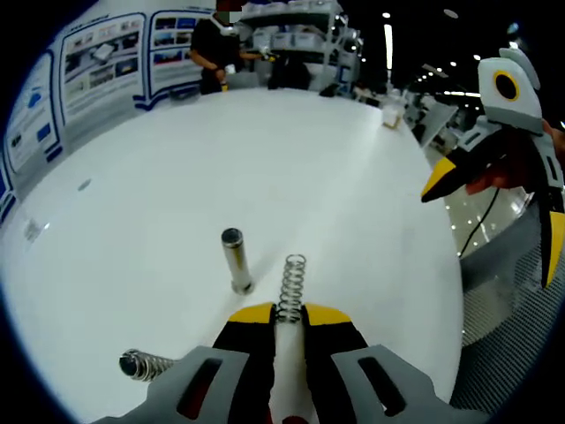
Which one is closer to the lens, the standing pin at [235, 261] or the spring at [291, 280], in this image? Answer in a sentence. Between the spring at [291, 280] and the standing pin at [235, 261], the nearer to the camera turns out to be the standing pin.
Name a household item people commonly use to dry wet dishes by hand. People commonly use a tea towel to dry wet dishes by hand.
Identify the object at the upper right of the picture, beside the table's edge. It is a grey and black hand-held gripper with yellow-tipped fingers.
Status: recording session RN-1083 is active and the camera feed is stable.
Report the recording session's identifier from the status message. The recording session's identifier is RN-1083.
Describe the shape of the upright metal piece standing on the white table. It is a slim cylinder with a wider rim at its base.
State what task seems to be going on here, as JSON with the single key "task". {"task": "handling small metal parts on a table with a gripper"}
At what distance from the camera does the surface at [340, 102] appear in metres? Answer in a sentence. The distance from the camera to the surface at [340, 102] is 0.928 meters.
Looking at this photo, what's the depth of the surface at [437, 260] in metres? Answer in a sentence. The z-distance from the camera to the surface at [437, 260] is 0.156 meters.
